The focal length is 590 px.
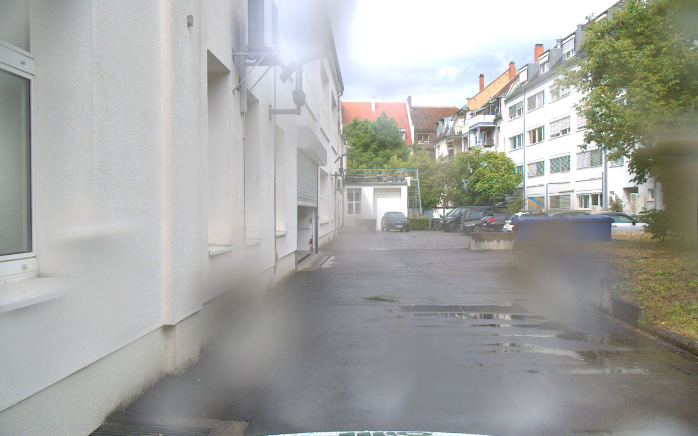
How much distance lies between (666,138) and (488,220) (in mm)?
25042

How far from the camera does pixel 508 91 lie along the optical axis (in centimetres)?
6326

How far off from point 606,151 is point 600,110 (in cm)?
314

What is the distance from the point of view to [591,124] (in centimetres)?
1267

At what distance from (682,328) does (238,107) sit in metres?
6.57

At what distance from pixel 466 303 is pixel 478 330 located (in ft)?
7.81

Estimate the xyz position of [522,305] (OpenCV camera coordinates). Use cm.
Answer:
(292, 152, 1022)

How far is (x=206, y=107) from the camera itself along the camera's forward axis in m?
6.64

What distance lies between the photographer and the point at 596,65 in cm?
1143

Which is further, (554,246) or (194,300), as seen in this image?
(554,246)

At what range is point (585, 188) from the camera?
148 ft

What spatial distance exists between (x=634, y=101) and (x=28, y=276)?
9.81 m

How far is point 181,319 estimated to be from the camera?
17.9 feet

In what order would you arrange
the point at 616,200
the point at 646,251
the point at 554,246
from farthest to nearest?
the point at 616,200 → the point at 554,246 → the point at 646,251

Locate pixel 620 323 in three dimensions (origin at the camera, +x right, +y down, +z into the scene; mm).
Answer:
(3842, 1500, 8489)

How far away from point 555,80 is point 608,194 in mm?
32864

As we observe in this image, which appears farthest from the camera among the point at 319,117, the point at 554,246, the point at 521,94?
the point at 521,94

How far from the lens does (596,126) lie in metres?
12.7

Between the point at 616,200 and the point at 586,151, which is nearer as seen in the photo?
the point at 586,151

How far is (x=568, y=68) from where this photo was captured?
12.1m

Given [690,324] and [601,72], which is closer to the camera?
[690,324]

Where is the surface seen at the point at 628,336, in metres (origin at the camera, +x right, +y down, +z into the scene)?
(3.59, 1.54, 7.72)

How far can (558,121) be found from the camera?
4980 centimetres
